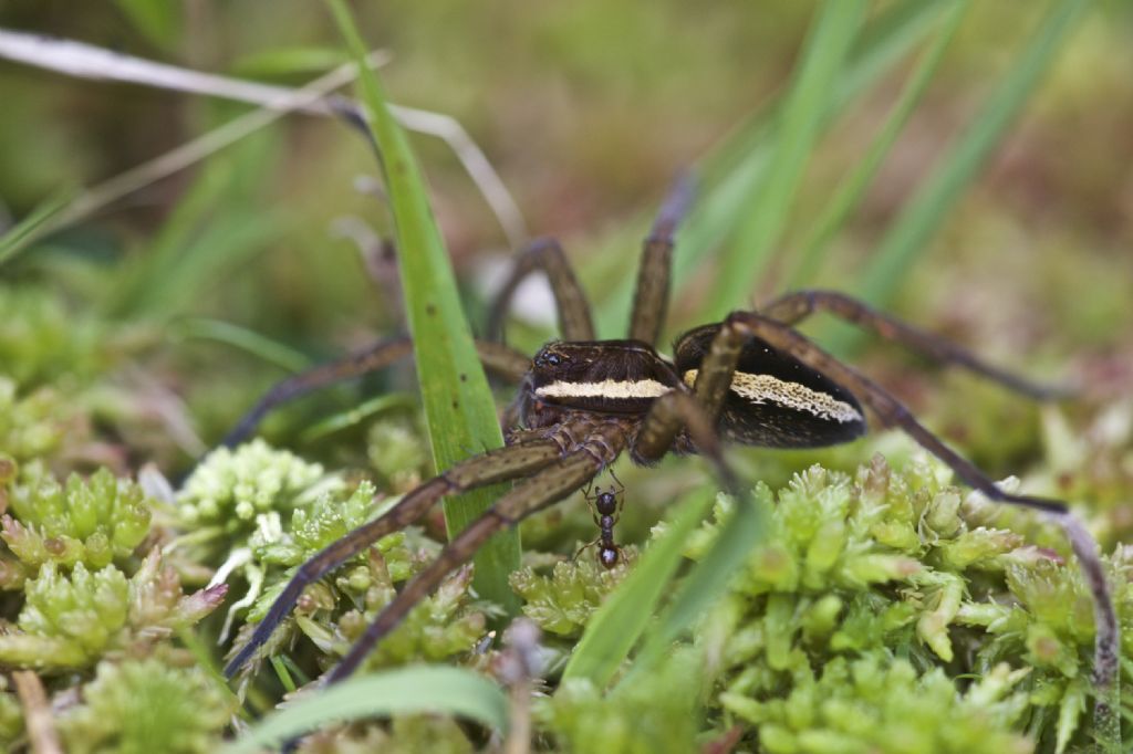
- deeper of pixel (24,334) and the green grass blade at pixel (635,599): pixel (24,334)
- depth at the spider at pixel (653,419): 7.8 cm
- camera range to pixel (300,437): 9.1 cm
- measured depth of the moss clump at pixel (248,488): 7.9 cm
- the spider at pixel (653,419) / pixel (1088,609) distance: 2.5 cm
- the moss clump at pixel (248,488)–the green grass blade at pixel (635,599) distance: 2.6 cm
- depth of pixel (1088,609): 6.9 cm
